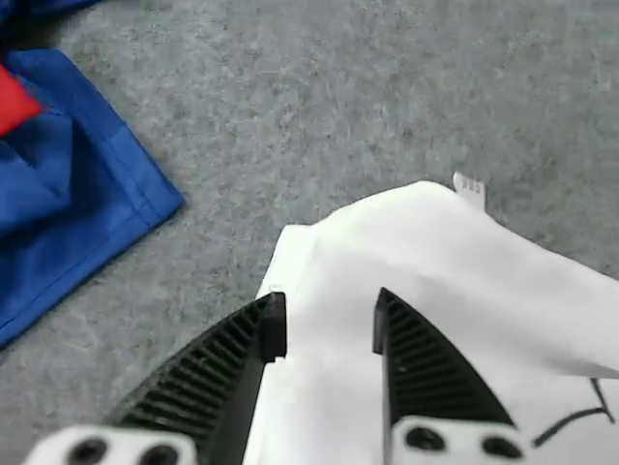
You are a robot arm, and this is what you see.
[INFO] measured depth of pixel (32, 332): 7.3 inches
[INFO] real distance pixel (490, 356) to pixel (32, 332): 7.3 inches
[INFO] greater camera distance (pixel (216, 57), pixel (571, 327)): Pixel (216, 57)
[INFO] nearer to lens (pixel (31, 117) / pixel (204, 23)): Pixel (31, 117)
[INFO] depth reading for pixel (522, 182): 7.7 inches
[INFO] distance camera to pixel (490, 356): 6.8 inches
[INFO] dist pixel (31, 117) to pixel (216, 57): 3.4 inches
